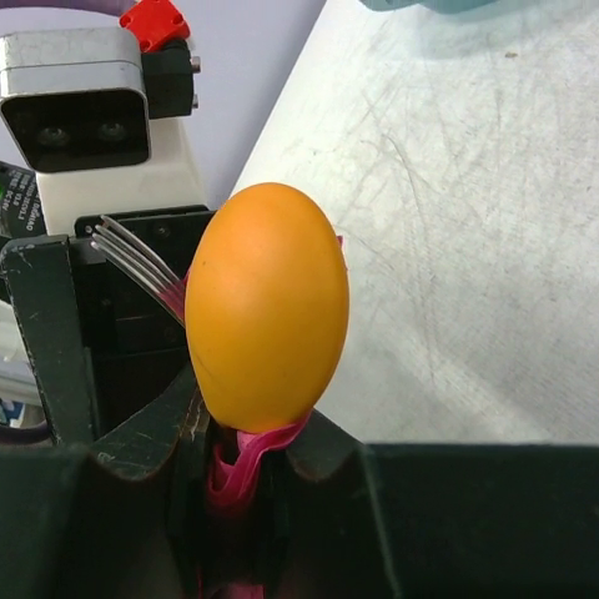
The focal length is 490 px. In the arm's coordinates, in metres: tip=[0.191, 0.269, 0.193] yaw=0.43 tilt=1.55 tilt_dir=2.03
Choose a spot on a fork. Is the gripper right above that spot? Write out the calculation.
Fork: at (120, 246)
Where the gripper would land: (585, 471)
Gap right in the picture ~ -0.006 m
Gap up in the picture ~ 0.035 m
Picture right, in the arm's axes = (cos(yaw), sin(yaw)) = (cos(0.43), sin(0.43)) = (0.909, 0.417)
Picture up, in the arm's axes = (-sin(yaw), cos(yaw)) = (-0.417, 0.909)
Move = gap right * picture right + gap up * picture up = -0.006 * (0.909, 0.417) + 0.035 * (-0.417, 0.909) = (-0.020, 0.029) m
New position = tip + move = (0.191, 0.269) + (-0.020, 0.029) = (0.171, 0.298) m
Distance to move = sqrt((-0.020)**2 + 0.029**2) = 0.035 m
Lined up (within 0.02 m)? 0.035 >= 0.02, so no
